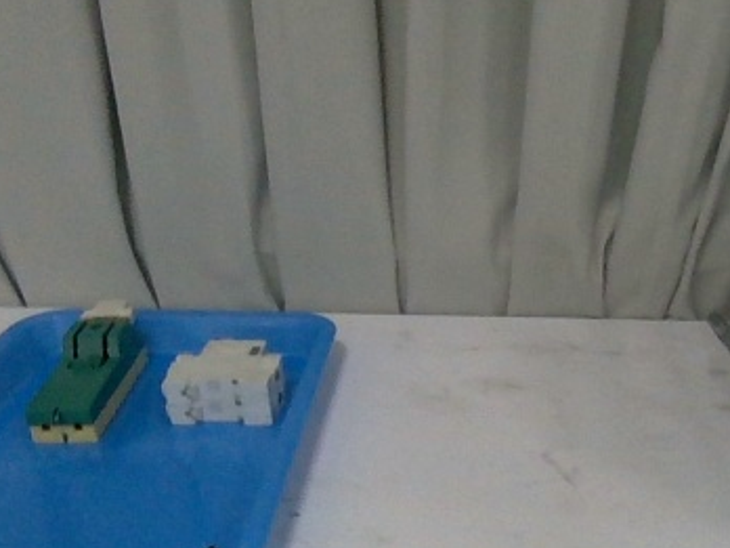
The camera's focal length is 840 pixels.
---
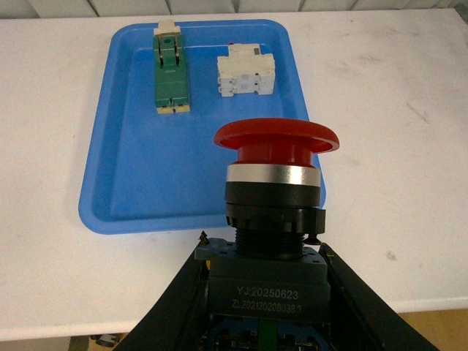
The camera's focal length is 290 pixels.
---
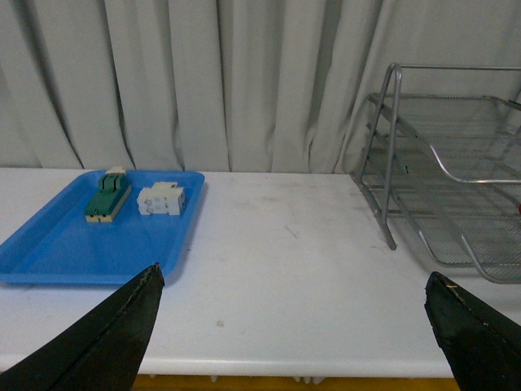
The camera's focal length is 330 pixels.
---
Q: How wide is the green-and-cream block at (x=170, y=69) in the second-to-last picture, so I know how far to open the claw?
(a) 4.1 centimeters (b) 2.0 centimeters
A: (a) 4.1 centimeters
